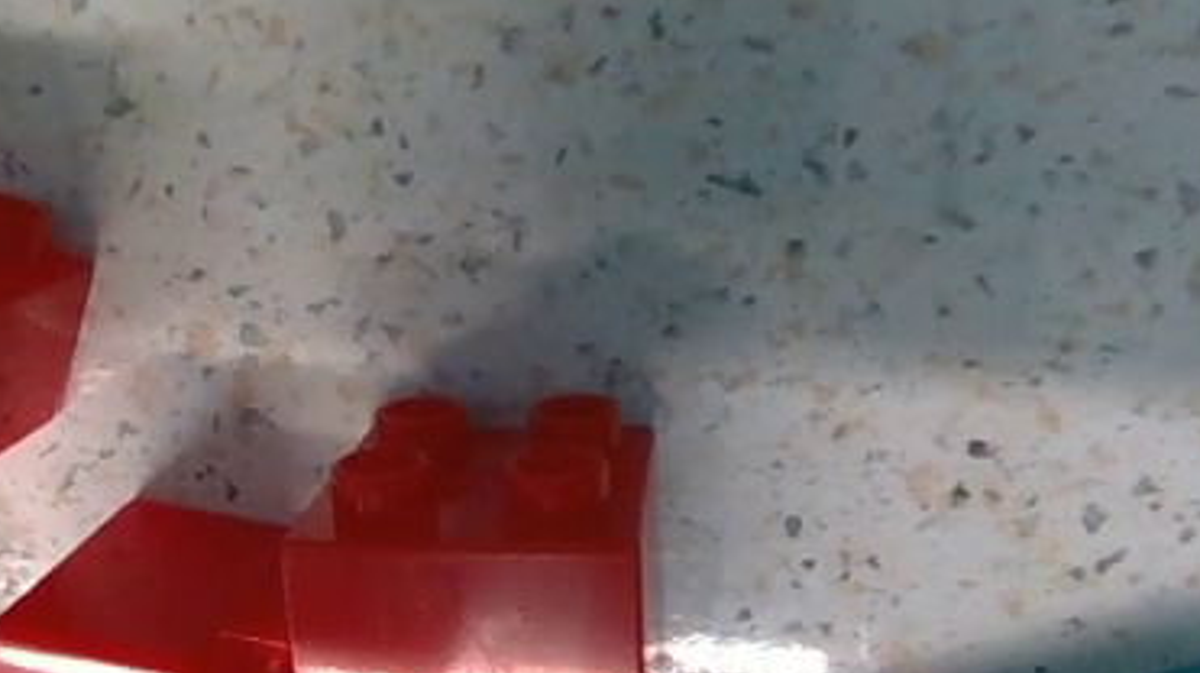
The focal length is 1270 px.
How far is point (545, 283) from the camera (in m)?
0.134
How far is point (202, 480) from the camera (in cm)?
14.3
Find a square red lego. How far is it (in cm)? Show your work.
Position in the image: (464, 571)
Opposite edges: (296, 664), (642, 661)
Apparent size = sqrt((642 - 296)^2 + (664 - 661)^2) = 346 px
True size: about 3.1 cm
Depth = focal length * true size / apparent size = 1270 * 3.1 / 346 = 11.4 cm
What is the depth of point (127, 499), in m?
0.145
